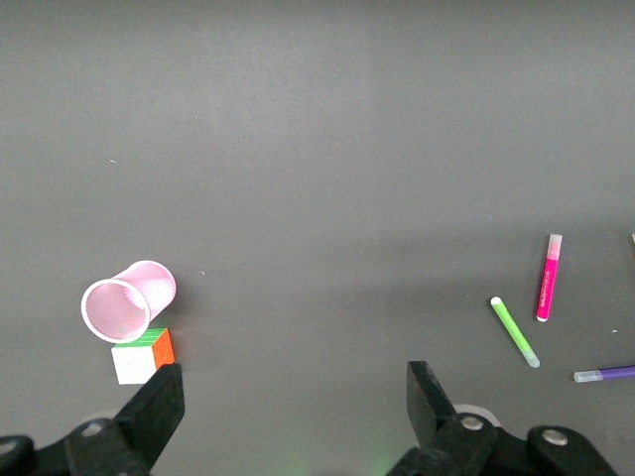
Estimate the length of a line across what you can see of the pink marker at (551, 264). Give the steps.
Real span ≈ 13.1 cm
Edges: (541, 321), (557, 234)
Span in the image = √((557 - 541)² + (321 - 234)²) = 88 px
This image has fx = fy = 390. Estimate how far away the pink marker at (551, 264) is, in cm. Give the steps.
Distance = focal length · real span / span in the image = 390 · 13.1 / 88 = 58.1 cm
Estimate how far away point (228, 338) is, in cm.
60.4
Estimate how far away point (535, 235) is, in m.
0.55
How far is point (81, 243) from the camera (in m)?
0.57
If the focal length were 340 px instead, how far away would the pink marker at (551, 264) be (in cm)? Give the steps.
Distance = focal length · real span / span in the image = 340 · 13.1 / 88 = 50.6 cm
